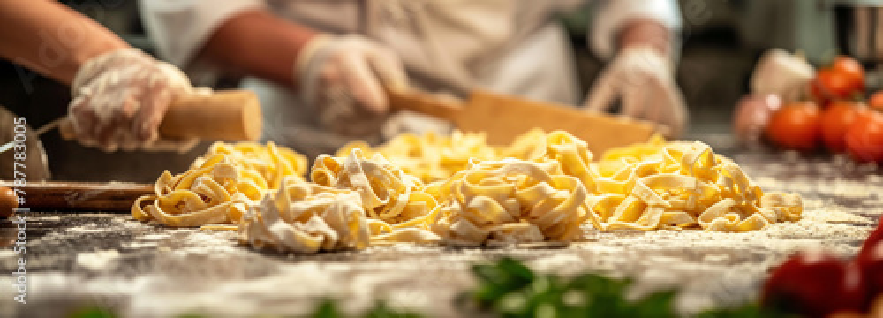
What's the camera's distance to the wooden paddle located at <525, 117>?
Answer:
1.27m
